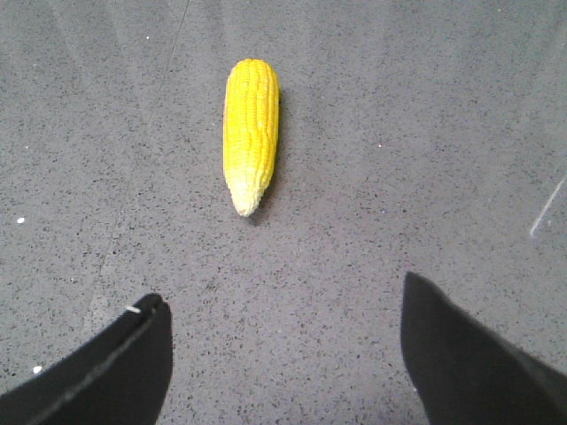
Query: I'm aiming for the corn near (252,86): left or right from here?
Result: Left
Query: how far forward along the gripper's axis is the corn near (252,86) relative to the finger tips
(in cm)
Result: 31.3 cm
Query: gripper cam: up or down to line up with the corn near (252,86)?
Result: Up
